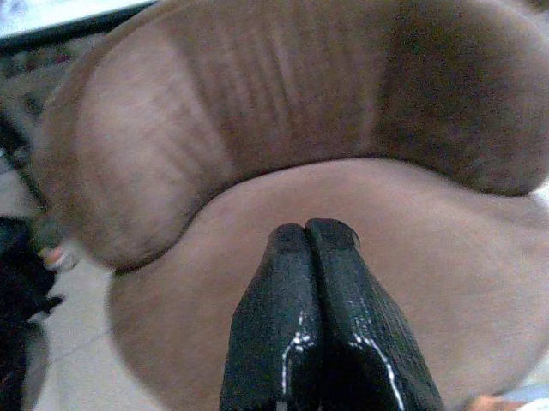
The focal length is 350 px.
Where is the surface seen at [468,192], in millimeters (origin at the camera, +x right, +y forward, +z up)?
(357, 646, 25)

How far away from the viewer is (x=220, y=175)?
74.0 cm

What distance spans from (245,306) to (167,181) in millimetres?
597

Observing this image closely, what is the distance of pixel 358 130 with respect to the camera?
2.455ft

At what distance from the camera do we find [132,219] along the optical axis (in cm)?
56.5

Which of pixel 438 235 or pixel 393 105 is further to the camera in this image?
pixel 393 105

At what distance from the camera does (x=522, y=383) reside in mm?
421

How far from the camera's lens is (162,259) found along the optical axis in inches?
24.49

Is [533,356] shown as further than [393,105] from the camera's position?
No

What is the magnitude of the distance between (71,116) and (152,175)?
0.15 meters

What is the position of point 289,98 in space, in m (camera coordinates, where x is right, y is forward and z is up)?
(0.026, 0.707, 0.218)

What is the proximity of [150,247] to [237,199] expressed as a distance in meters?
0.20

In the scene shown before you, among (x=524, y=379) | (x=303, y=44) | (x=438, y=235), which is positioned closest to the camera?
(x=524, y=379)

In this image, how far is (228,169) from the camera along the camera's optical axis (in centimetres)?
74.9

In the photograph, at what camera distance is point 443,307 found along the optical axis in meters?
0.46

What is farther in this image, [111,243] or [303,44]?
[303,44]

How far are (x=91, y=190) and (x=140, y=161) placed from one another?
95 millimetres

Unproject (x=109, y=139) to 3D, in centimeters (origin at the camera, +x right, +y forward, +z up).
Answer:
(-26.2, 54.8, 10.4)

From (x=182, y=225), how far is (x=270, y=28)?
41.5 cm

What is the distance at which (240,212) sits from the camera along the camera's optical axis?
674 mm

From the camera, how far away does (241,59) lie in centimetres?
67.5

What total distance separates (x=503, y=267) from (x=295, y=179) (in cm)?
39.9

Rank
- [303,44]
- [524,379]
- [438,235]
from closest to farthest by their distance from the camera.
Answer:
[524,379], [438,235], [303,44]
